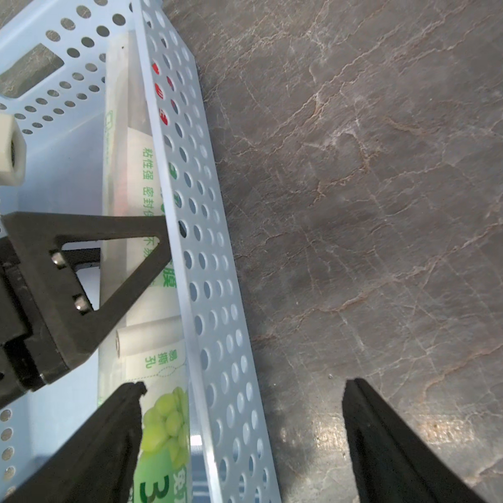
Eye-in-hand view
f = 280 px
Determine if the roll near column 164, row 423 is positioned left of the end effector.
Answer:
Yes.
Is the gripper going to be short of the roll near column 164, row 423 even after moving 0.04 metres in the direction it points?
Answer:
No.
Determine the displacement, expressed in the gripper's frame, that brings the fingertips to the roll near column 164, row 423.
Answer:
Left by 0.040 metres, down by 0.053 metres, forward by 0.028 metres.
